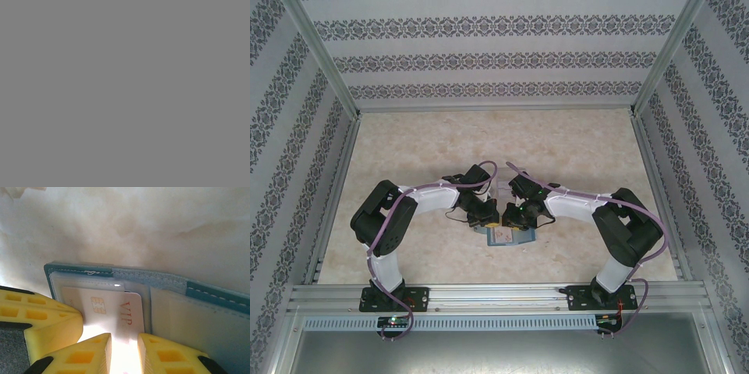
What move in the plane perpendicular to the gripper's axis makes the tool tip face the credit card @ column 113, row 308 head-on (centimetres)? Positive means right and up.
(-0.7, 1.9)

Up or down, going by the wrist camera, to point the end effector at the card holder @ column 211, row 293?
up

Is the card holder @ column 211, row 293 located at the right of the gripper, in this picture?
yep

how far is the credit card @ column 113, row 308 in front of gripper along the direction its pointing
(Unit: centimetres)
0.6

